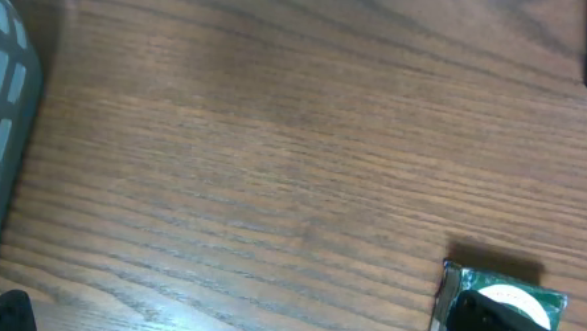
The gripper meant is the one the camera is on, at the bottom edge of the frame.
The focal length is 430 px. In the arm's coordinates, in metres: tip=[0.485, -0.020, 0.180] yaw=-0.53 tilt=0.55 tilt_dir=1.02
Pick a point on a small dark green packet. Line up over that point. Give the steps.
Small dark green packet: pixel (538, 302)
Where the gripper would land: (232, 243)
Gap right in the image ≈ 0.178 m
Gap up in the image ≈ -0.031 m
Image right, in the arm's axes = (cos(yaw), sin(yaw)) = (cos(-0.53), sin(-0.53)) = (0.863, -0.506)
Image up, in the arm's axes = (-sin(yaw), cos(yaw)) = (0.506, 0.863)
Move = gap right · image right + gap up · image up = 0.178 · (0.863, -0.506) + (-0.031) · (0.506, 0.863) = (0.138, -0.117) m
New position = tip + move = (0.485, -0.020) + (0.138, -0.117) = (0.623, -0.137) m
Length of the move = √(0.138² + (-0.117)²) = 0.181 m
Lined up to begin with (within 0.02 m)? 0.181 ≥ 0.02, so no
